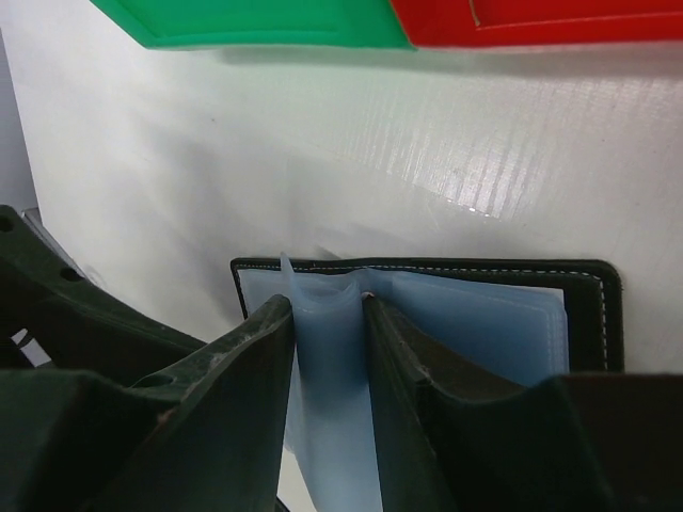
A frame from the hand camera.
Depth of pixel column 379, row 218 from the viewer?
about 14.2 centimeters

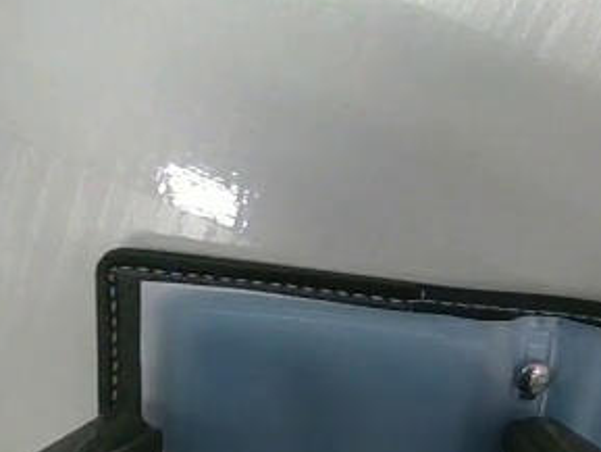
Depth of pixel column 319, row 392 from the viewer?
about 13.6 centimeters

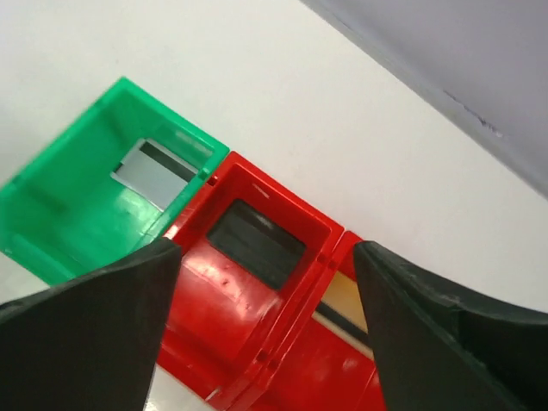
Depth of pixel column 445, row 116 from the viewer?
about 44.3 centimeters

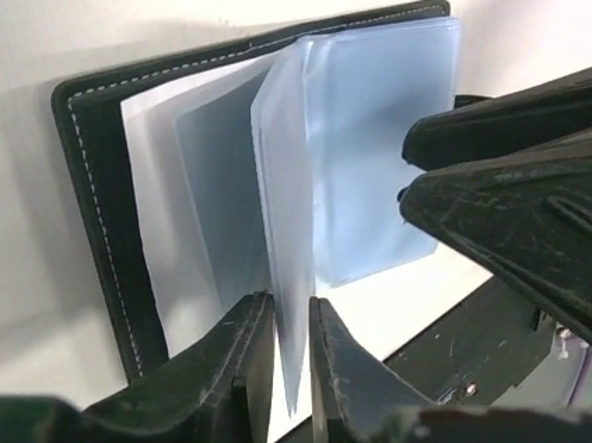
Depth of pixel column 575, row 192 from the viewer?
about 13.3 centimeters

